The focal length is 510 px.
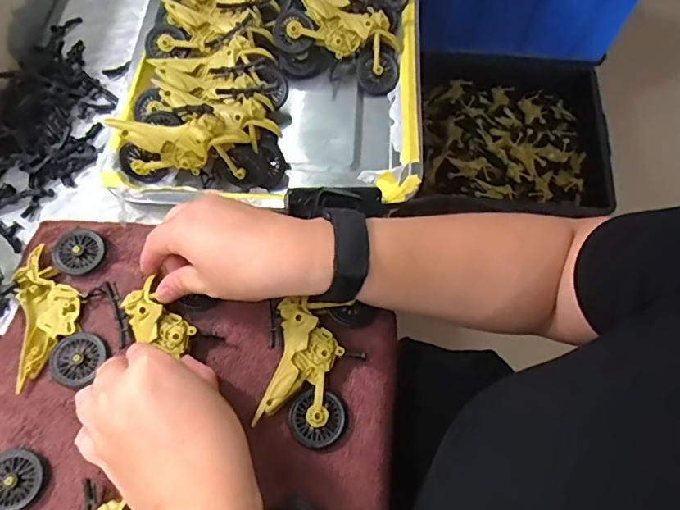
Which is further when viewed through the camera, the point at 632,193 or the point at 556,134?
the point at 632,193

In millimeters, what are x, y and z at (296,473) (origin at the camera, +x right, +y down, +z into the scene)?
(-28, 140, 325)

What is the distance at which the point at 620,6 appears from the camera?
1.116 m

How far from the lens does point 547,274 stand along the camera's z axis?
34.7 centimetres

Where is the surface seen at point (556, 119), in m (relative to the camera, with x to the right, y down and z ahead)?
(0.519, -0.325, 1.215)

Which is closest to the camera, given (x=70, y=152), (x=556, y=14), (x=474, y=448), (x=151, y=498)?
(x=151, y=498)

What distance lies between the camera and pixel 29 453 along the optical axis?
0.328 m

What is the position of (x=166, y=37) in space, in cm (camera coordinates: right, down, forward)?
(-15.4, -19.3, 45.0)

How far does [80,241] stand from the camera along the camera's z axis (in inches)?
15.40

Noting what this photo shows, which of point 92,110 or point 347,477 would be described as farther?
point 92,110

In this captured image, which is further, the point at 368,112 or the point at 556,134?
the point at 556,134

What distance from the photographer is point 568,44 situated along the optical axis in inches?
46.83

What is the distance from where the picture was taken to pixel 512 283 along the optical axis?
347mm

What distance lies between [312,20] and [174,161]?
18.5cm

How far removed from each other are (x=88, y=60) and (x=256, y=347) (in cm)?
33.8

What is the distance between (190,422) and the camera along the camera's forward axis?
10.06 inches

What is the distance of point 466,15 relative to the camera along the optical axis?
110.0 cm

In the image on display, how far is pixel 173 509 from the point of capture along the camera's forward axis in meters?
0.236

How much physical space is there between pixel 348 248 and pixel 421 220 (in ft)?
0.233

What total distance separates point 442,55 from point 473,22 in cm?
10.5

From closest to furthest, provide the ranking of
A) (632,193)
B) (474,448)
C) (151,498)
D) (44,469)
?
(151,498) → (474,448) → (44,469) → (632,193)

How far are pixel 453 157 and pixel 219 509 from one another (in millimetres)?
1000

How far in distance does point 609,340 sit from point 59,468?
34.6 centimetres
